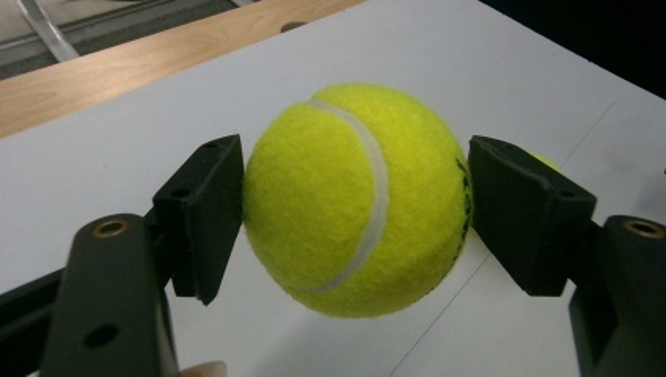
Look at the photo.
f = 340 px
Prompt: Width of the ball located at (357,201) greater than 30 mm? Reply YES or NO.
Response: YES.

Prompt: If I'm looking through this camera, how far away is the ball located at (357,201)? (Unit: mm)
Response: 82 mm.

